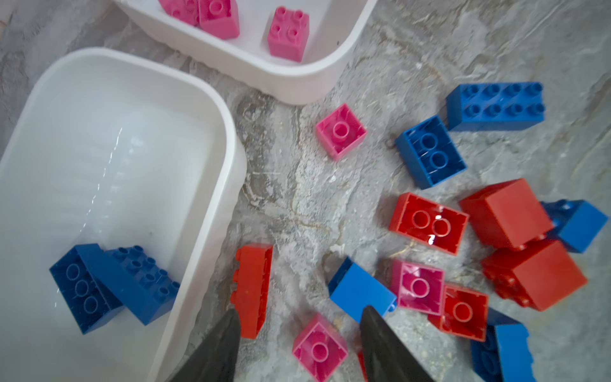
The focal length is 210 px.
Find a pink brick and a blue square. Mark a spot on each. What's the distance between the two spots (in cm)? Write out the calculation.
Pink brick: at (319, 346), depth ≈ 16.9 cm
Blue square: at (355, 291), depth ≈ 16.0 cm
Gap in the image plane ≈ 5.2 cm
Depth gap = 16.9 - 16.0 = 0.9 cm
Total distance = √(gap in the image plane² + depth gap²) = √(5.2² + 0.9²) = 5.3 cm
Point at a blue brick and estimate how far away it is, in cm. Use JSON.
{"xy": [501, 105], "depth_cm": 17.3}
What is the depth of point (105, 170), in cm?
21.0
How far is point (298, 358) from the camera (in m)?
0.162
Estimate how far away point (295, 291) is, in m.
0.193
